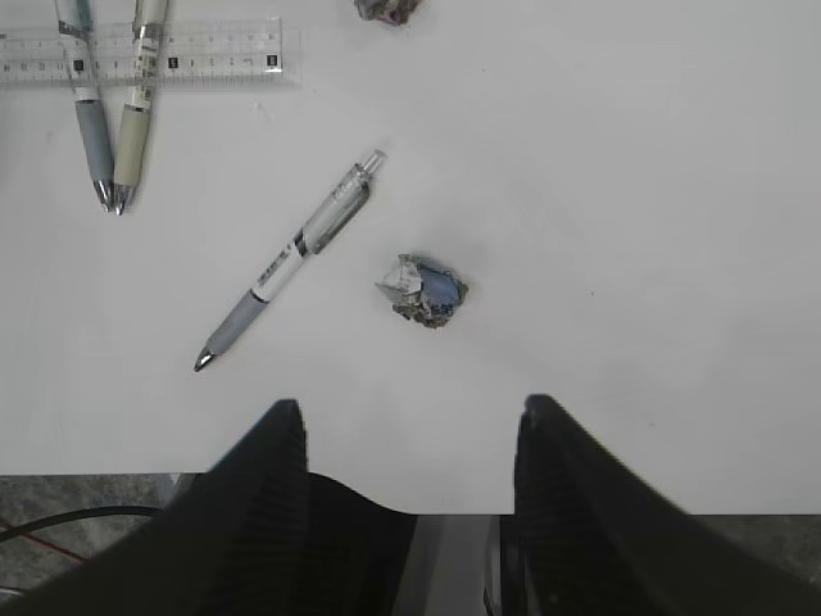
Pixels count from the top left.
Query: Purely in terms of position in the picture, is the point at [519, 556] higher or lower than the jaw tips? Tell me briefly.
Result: The point at [519, 556] is lower in the picture.
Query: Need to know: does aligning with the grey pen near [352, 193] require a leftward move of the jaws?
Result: yep
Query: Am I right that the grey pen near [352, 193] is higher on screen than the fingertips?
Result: Yep.
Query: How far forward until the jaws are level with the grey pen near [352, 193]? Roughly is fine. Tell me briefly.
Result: Estimated 20 cm.
